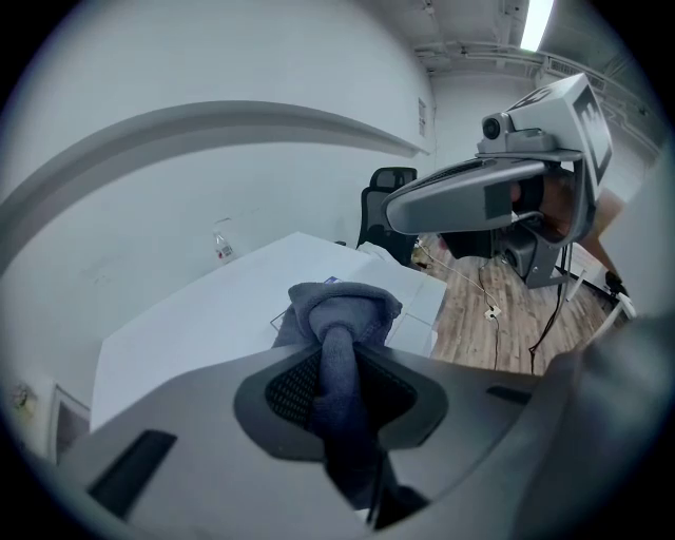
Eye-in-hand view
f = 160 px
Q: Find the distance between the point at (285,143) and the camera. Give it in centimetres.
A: 75.0 cm.
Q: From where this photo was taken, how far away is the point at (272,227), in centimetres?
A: 88.1 cm.
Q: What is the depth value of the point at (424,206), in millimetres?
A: 78 mm.
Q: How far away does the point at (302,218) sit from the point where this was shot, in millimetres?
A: 1018 mm.
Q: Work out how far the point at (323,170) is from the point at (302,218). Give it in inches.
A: 15.0 in.
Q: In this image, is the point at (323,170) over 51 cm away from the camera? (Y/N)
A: Y.
